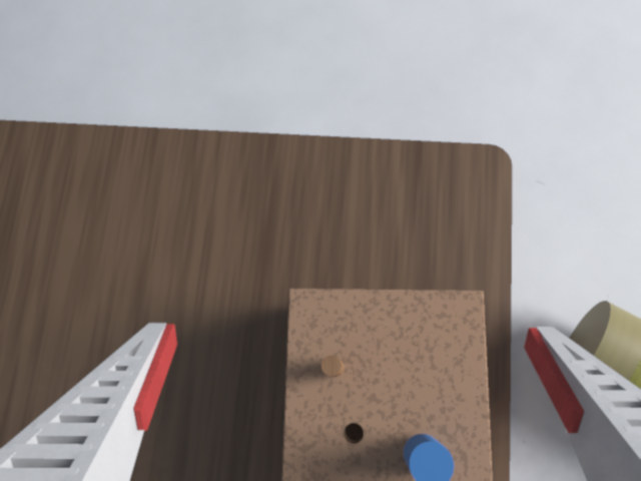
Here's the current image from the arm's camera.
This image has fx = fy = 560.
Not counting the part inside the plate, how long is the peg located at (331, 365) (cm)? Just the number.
2
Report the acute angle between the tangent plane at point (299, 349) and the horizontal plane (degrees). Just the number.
0
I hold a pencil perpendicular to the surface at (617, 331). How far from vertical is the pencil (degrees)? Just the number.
19
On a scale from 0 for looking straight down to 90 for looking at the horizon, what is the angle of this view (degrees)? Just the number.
15
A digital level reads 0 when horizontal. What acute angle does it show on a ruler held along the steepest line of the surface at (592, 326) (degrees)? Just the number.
90
